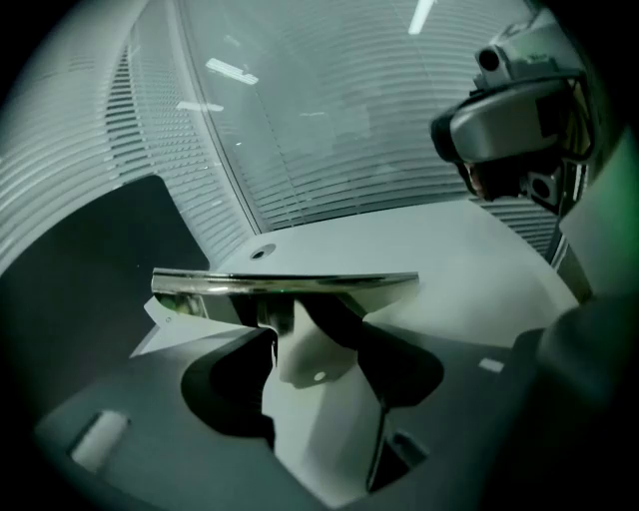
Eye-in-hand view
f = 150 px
Input: Depth to point (302, 141), please.
Output: approx. 0.332 m
Input: What's the range from the camera to point (316, 260)?
Output: approx. 0.244 m
Input: I need to know which is nearer the camera, point (427, 261) or point (433, 183).
Output: point (427, 261)
Input: What's the depth to point (190, 267)?
Output: approx. 0.259 m
